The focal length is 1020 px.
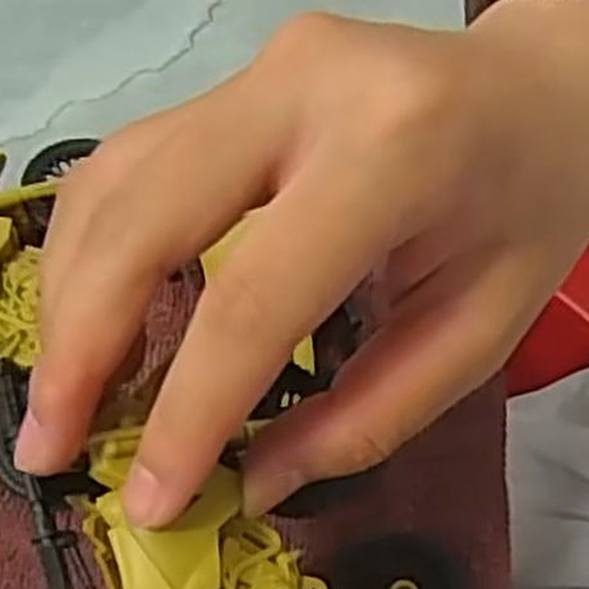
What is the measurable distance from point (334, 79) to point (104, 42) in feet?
0.73

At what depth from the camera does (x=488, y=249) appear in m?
0.19

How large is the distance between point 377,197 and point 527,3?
9.5 cm

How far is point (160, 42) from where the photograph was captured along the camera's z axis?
377 millimetres

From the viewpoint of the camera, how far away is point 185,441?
0.17 meters

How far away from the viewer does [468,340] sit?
0.19m

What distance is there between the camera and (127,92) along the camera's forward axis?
14.31 inches

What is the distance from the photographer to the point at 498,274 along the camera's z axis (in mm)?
191

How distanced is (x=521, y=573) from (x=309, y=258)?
241 millimetres

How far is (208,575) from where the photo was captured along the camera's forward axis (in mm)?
180

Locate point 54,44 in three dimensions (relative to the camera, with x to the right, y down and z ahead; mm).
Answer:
(-86, -88, 376)

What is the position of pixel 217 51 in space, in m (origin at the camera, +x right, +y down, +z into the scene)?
(-0.028, -0.084, 0.378)

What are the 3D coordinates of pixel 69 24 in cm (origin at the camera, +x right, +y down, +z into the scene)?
(-8.2, -9.5, 38.1)

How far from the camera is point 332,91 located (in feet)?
0.56

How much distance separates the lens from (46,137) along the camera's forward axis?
35.1 cm
